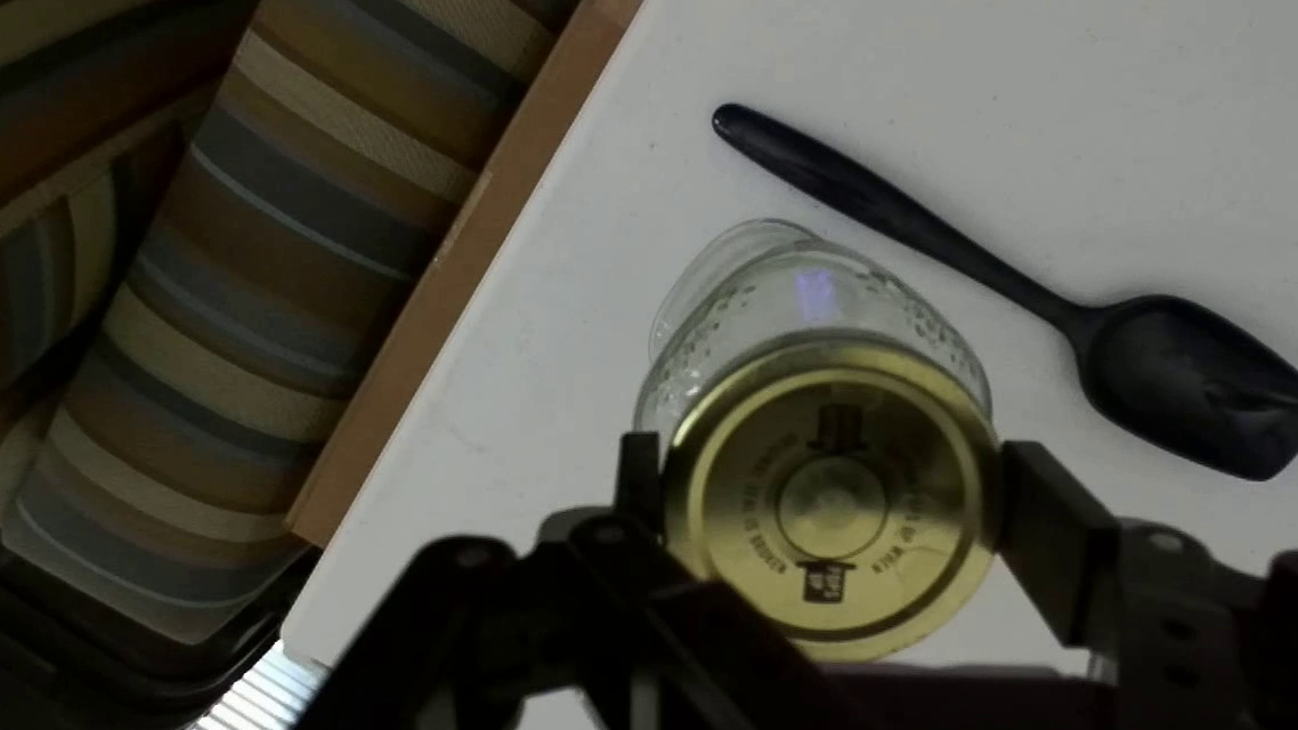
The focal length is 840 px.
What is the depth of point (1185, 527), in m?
0.356
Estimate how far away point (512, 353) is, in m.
0.342
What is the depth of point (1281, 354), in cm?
33.7
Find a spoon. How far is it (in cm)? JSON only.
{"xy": [1193, 387], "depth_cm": 31.6}
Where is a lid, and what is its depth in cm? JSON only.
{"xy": [834, 449], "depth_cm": 15.3}
